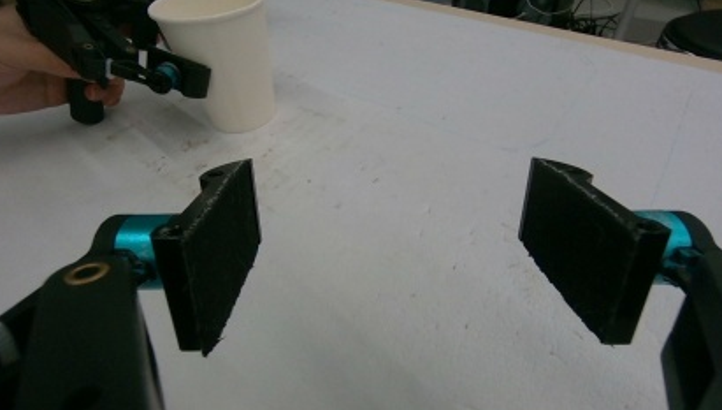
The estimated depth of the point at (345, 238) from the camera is 221 mm.
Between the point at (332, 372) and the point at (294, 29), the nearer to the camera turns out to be the point at (332, 372).
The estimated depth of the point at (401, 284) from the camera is 197 mm.
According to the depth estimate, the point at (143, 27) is 281 mm from the camera.
